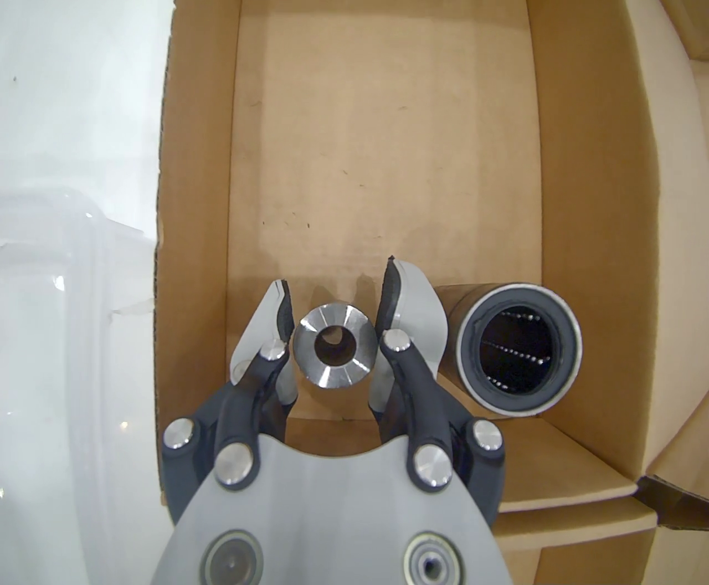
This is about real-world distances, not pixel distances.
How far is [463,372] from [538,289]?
0.043 m

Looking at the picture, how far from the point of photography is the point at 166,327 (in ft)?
0.345

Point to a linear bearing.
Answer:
[518,349]

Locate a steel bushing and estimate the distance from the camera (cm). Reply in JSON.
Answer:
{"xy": [354, 327], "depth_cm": 11.6}

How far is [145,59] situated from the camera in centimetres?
16.9

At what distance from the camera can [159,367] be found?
0.101 meters

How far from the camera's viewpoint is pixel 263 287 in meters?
0.166

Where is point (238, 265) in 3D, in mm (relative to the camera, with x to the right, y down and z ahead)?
(-68, -11, 166)

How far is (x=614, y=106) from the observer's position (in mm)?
120

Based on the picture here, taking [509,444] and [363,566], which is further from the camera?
[509,444]

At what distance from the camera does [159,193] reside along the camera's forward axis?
101 millimetres

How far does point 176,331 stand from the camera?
113 mm

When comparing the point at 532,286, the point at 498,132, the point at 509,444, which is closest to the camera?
the point at 532,286

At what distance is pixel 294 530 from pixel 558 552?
23.5cm

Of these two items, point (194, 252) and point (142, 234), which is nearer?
point (194, 252)

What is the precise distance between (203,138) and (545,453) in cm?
24.2

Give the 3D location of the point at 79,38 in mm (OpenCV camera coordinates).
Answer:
(-197, -181, 168)

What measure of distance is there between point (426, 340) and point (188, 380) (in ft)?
0.355

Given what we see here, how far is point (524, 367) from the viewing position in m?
0.108
